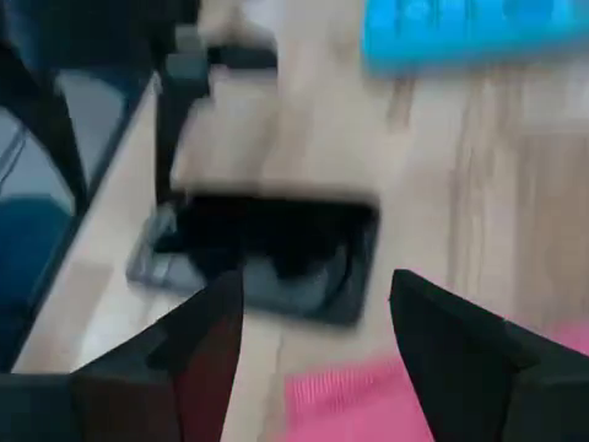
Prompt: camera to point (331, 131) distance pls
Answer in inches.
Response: 10.0in

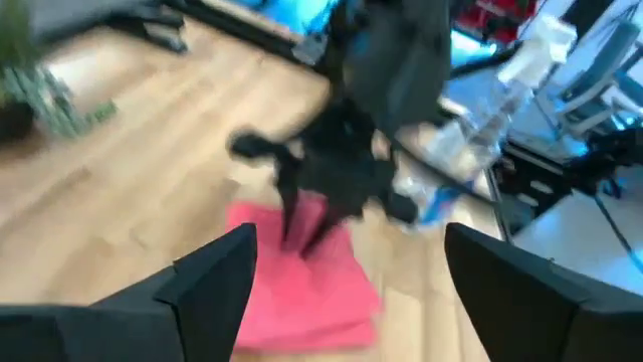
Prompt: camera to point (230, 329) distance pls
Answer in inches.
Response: 3.3in

